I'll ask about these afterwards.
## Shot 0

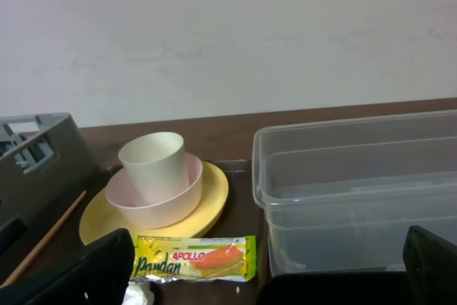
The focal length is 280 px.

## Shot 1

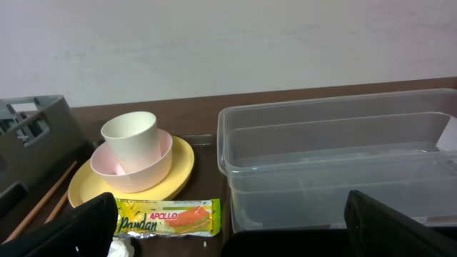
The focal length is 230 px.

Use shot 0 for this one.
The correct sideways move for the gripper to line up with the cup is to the left.
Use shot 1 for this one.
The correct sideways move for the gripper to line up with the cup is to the left.
